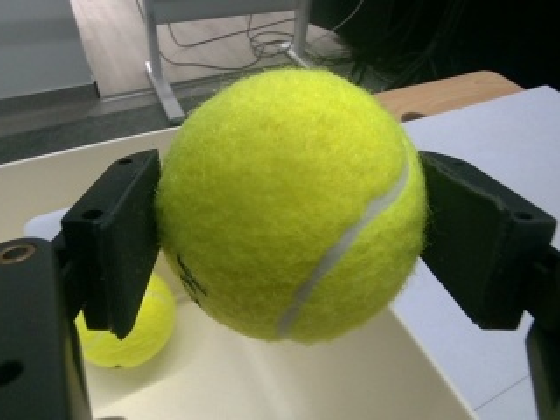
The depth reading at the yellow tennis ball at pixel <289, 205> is 80 mm.
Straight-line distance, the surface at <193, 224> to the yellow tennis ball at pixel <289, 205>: 24 mm.
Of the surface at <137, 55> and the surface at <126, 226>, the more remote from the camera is the surface at <137, 55>.
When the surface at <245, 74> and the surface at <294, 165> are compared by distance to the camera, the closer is the surface at <294, 165>.
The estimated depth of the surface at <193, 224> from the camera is 88 mm.
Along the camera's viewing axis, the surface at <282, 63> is 2092 mm out.
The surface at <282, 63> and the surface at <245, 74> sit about 247 mm from each other.
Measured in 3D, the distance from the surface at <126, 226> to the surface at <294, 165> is 39 mm.
